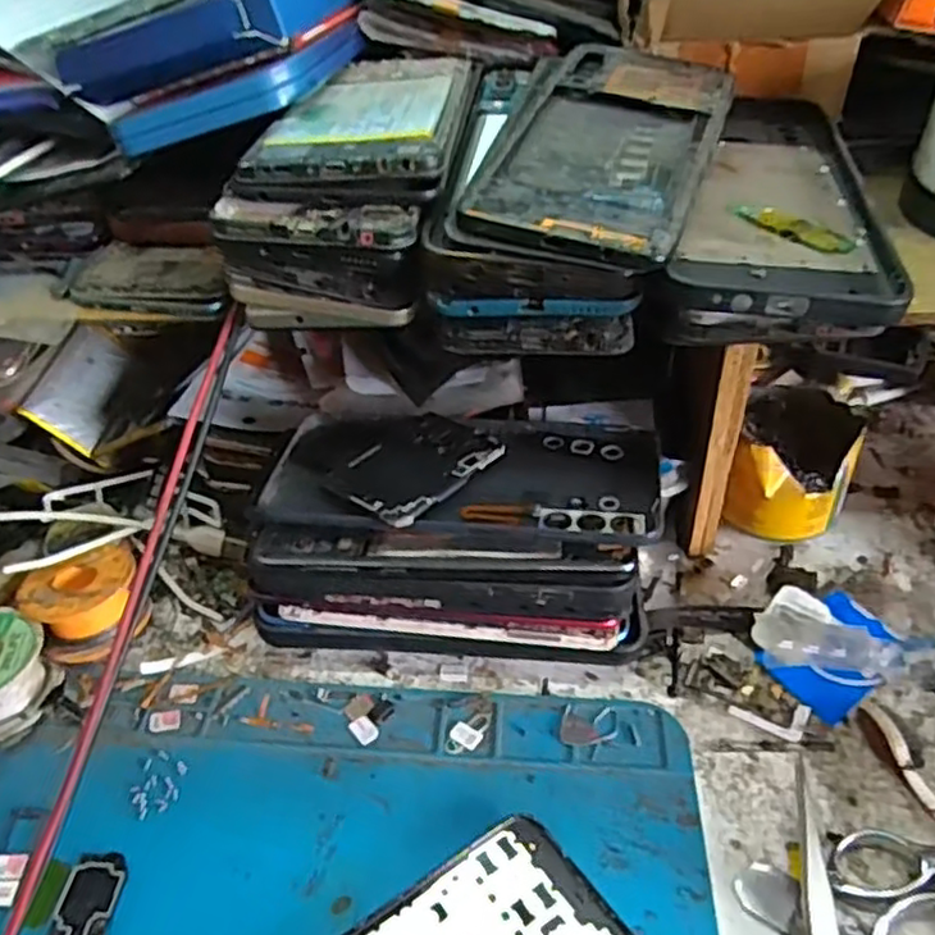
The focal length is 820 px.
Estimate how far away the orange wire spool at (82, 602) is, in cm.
39.2
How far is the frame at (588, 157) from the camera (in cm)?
31.5
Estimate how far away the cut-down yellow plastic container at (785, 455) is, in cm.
41.4
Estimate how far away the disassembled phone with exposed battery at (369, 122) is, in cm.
32.8
